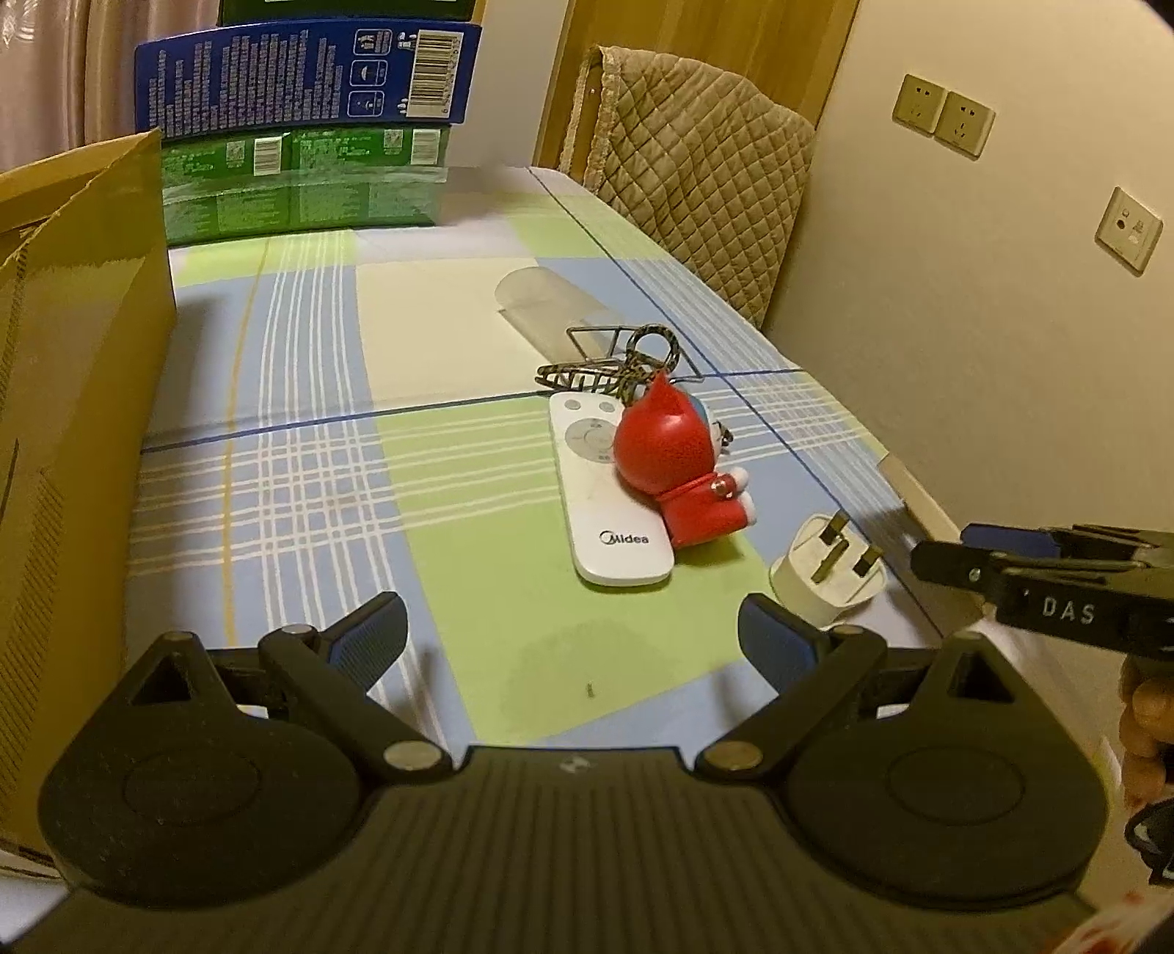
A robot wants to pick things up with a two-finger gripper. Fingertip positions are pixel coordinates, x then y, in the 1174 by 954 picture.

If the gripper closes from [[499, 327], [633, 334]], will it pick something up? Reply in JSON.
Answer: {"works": false, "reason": "off_balance"}

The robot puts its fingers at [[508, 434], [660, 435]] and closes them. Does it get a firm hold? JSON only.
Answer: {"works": true}

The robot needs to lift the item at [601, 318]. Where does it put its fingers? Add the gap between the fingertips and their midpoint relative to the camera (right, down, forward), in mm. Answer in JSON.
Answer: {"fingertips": [[528, 368], [674, 377]], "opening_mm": 90, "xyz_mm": [17, -53, 312]}

